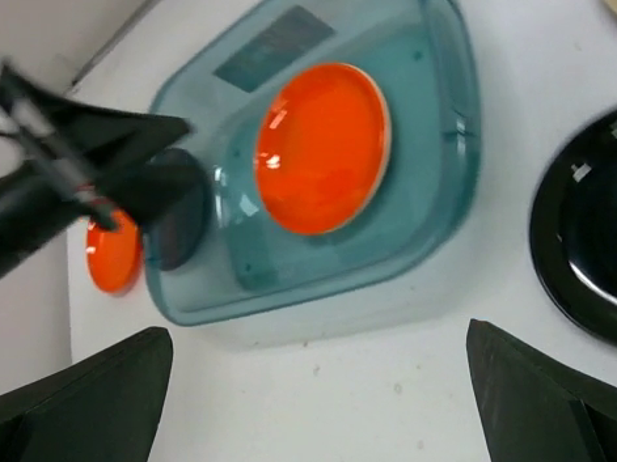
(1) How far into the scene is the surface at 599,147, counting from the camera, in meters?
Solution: 0.308 m
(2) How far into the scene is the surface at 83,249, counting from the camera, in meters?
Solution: 0.838 m
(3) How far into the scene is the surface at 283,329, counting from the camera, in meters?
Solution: 0.504 m
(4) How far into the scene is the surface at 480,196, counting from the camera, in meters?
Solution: 0.375 m
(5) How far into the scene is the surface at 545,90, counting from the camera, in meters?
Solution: 0.350 m
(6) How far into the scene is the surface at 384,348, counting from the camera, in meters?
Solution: 0.420 m
